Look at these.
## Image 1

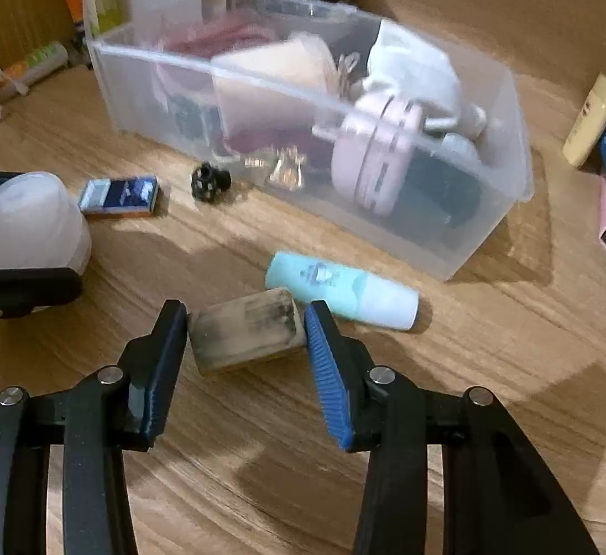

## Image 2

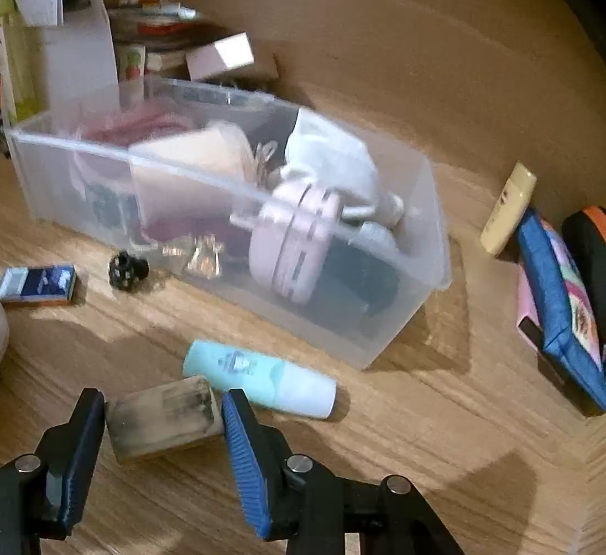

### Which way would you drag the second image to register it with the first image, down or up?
Up.

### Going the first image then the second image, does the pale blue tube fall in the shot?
Yes.

